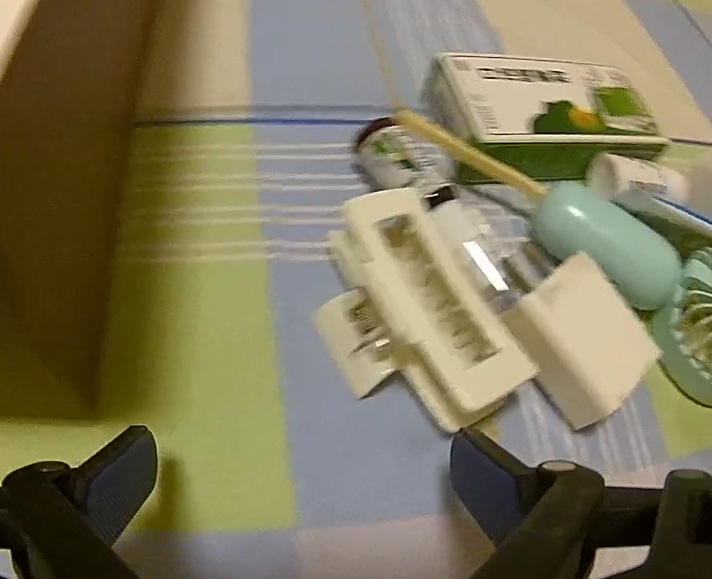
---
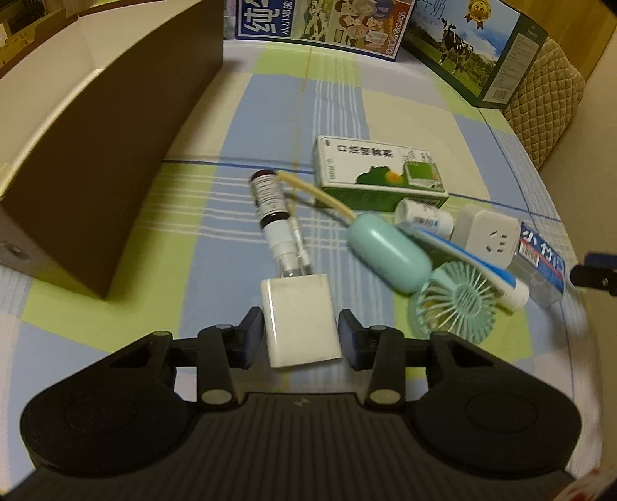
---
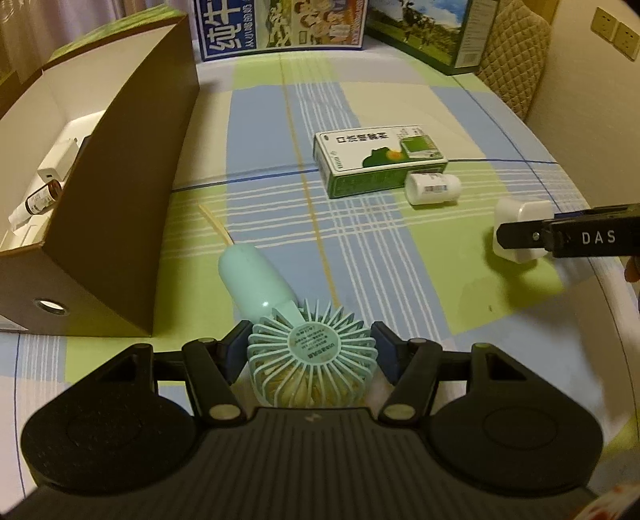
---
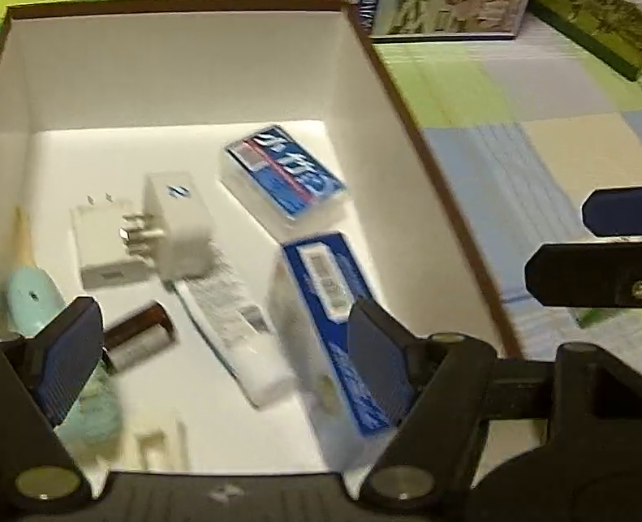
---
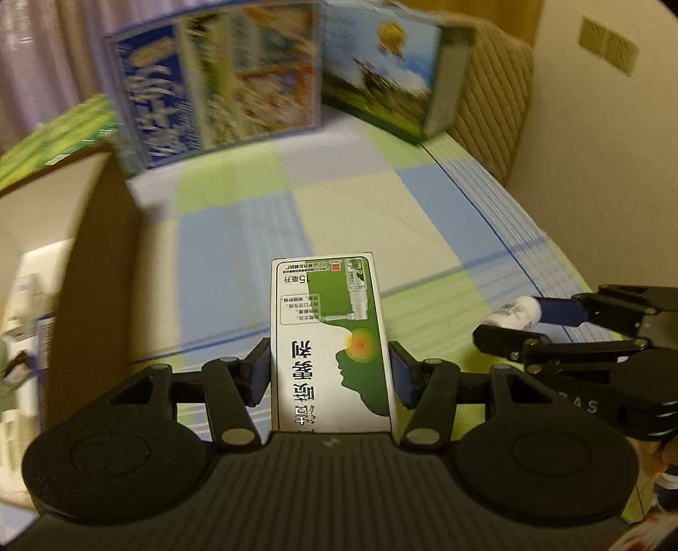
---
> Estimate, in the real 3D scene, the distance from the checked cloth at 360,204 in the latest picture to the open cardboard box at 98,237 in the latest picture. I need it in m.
About 0.284 m.
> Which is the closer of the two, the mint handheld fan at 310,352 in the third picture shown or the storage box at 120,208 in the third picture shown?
That's the mint handheld fan.
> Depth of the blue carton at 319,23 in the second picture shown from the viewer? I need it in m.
The blue carton at 319,23 in the second picture shown sits about 0.360 m away.
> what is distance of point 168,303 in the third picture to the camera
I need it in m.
Estimated at 0.197 m.
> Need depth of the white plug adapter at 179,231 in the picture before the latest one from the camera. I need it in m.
0.339 m or so.
